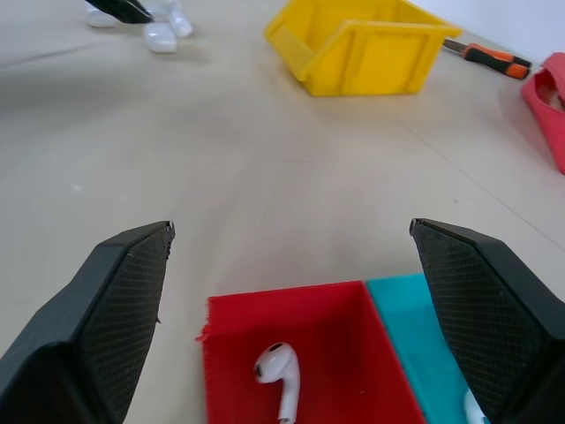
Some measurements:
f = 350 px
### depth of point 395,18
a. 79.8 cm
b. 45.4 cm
b

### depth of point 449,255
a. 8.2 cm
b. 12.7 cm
a

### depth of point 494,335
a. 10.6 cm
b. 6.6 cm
b

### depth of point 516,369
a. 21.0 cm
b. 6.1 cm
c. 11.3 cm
b

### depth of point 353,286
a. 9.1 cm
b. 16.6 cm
b

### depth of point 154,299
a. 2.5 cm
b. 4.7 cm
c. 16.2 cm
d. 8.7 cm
d

